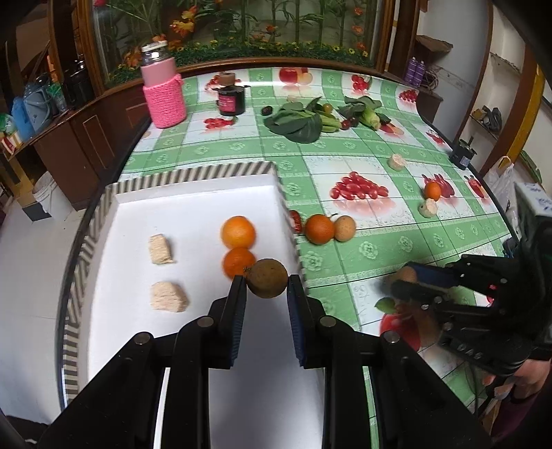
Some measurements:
Weighing the rough brown fruit @ 267,278 against the green checked tablecloth @ 365,249 for camera distance, the nearer is the rough brown fruit.
Of the white tray @ 193,207 and the spot at 255,304, the more remote from the camera is the white tray @ 193,207.
The range from the camera to the spot at 97,298 is 17 cm.
The depth of the spot at 425,212 is 24 cm.
Out of the spot at 200,276 and the spot at 103,164, the one further from the camera is the spot at 103,164.
